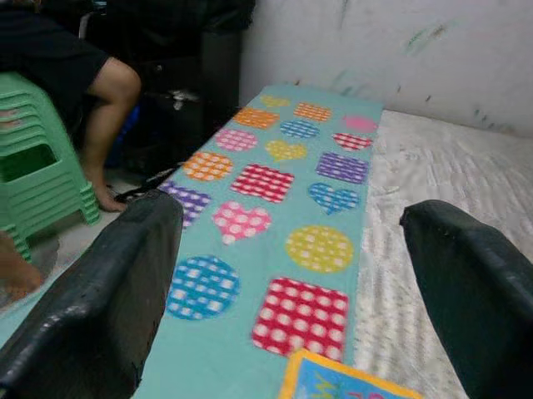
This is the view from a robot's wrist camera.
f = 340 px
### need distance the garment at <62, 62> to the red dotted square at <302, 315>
Around 93.1 centimeters, point to point.

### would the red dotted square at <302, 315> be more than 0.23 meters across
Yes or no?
no

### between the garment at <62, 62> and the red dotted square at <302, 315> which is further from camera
That would be the garment.

